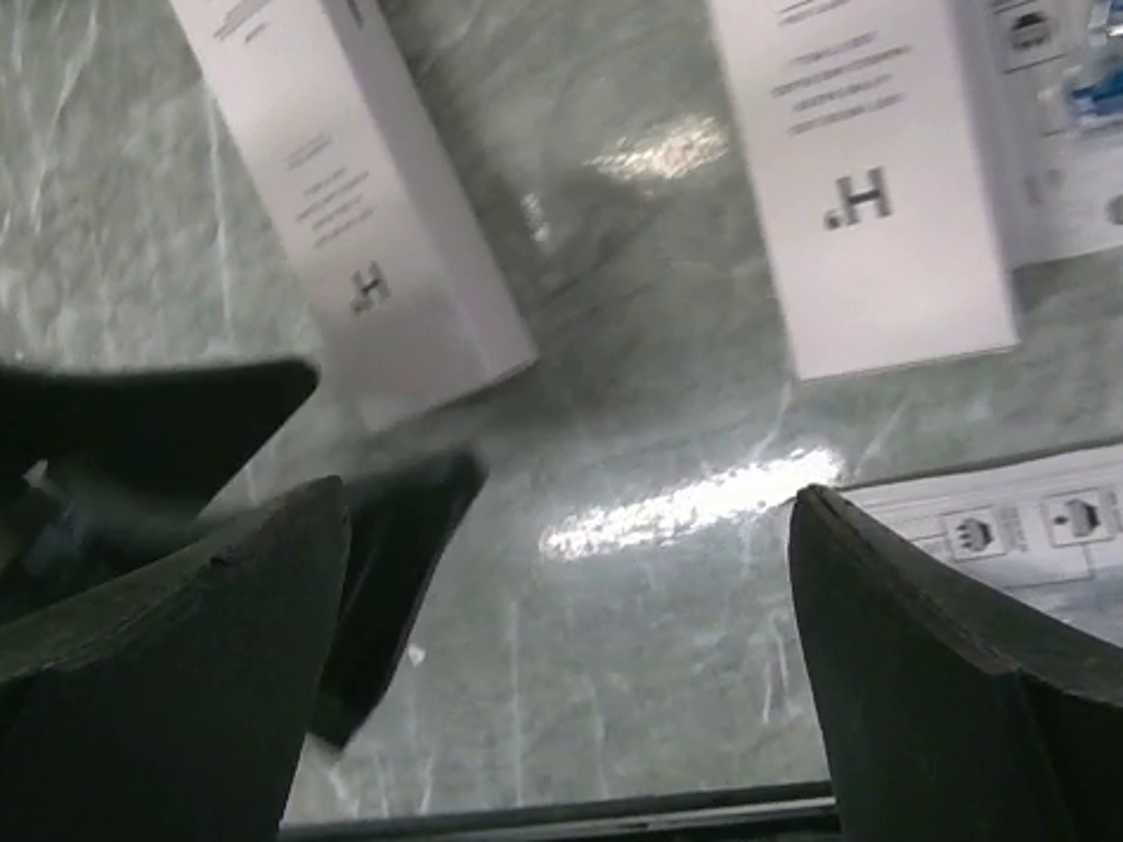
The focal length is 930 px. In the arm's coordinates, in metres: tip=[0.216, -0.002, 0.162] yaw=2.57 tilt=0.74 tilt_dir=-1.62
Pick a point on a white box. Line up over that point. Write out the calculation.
White box: at (280, 15)
Going straight down, the gripper lands at: (796, 334)
Error right in the image ≈ -0.161 m
Error up in the image ≈ 0.097 m
Image right, in the arm's axes = (cos(yaw), sin(yaw)) = (cos(2.57), sin(2.57)) = (-0.841, 0.541)
Image up, in the arm's axes = (-sin(yaw), cos(yaw)) = (-0.541, -0.841)
Move = error right · image right + error up · image up = -0.161 · (-0.841, 0.541) + 0.097 · (-0.541, -0.841) = (0.083, -0.169) m
Goal = tip + move = (0.216, -0.002) + (0.083, -0.169) = (0.299, -0.171) m
Distance to move = √(0.083² + (-0.169)²) = 0.188 m
Lined up to begin with (within 0.02 m)? 0.188 ≥ 0.02, so no
